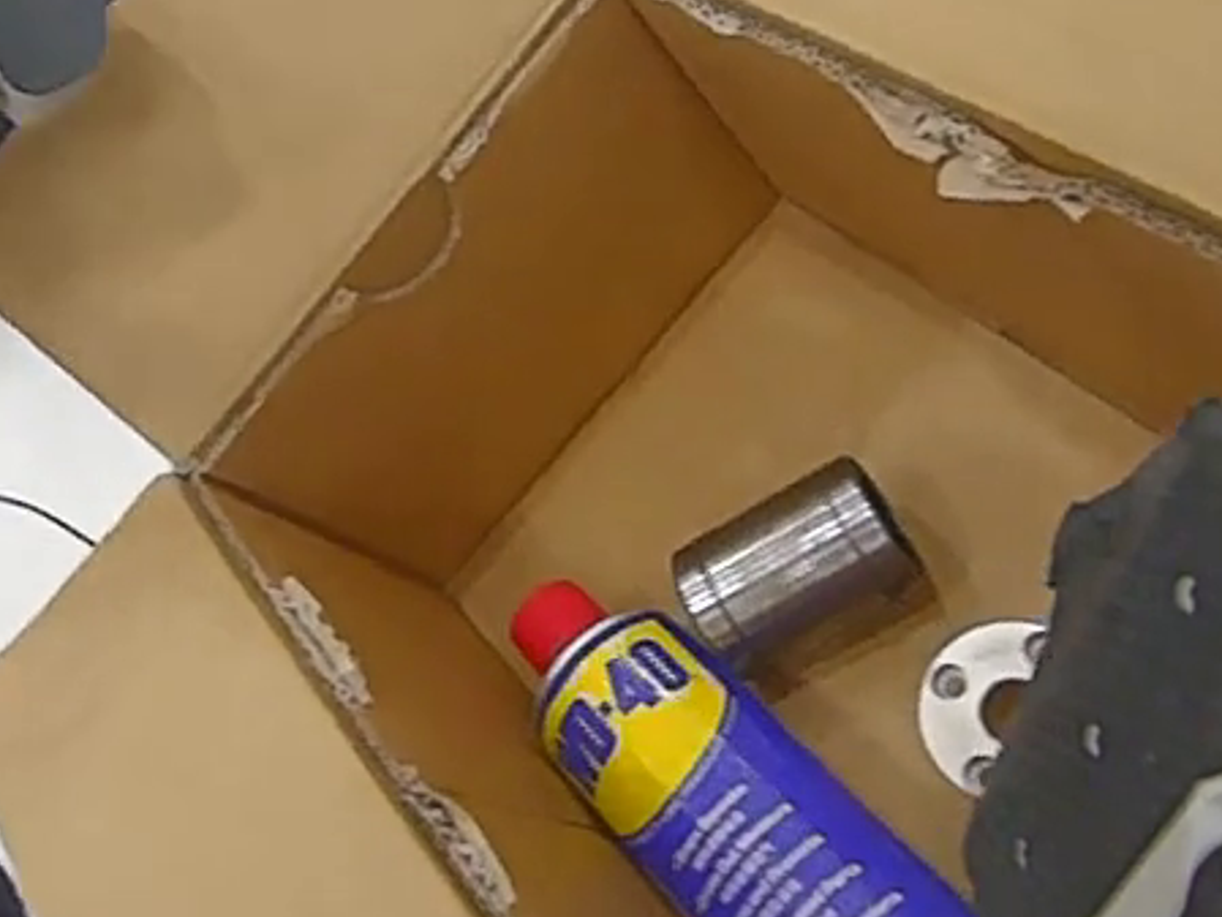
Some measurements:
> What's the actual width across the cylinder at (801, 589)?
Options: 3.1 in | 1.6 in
3.1 in
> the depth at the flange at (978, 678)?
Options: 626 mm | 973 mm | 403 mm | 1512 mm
403 mm
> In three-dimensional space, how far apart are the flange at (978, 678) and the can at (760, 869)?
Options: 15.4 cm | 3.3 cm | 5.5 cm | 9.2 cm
9.2 cm
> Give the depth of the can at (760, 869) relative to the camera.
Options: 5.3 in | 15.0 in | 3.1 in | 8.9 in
15.0 in
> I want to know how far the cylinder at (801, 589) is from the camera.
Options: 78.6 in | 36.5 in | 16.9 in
16.9 in
